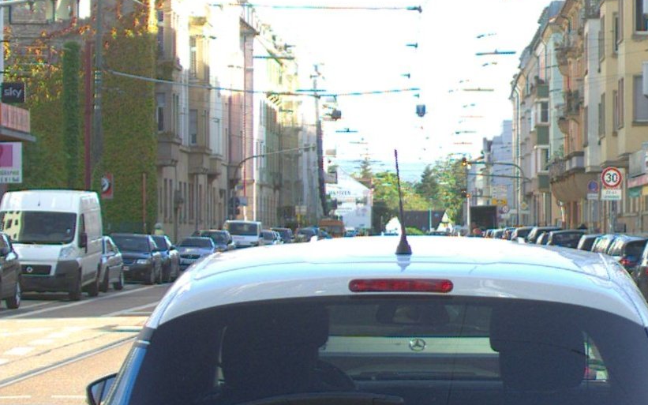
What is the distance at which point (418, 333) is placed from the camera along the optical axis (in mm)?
6010

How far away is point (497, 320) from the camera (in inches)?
246

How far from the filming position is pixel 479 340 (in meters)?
6.26

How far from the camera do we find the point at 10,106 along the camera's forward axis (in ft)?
235
